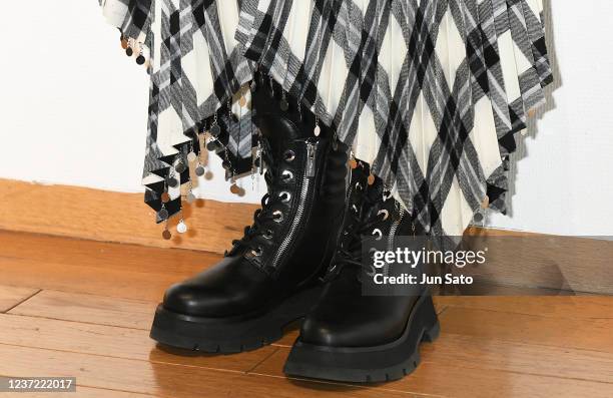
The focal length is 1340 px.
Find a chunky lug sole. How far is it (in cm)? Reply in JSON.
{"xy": [230, 326], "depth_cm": 141.1}
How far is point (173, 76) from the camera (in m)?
1.343
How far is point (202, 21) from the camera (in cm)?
133.9
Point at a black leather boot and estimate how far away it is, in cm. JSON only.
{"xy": [267, 245], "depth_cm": 144.1}
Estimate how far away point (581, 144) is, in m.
1.665
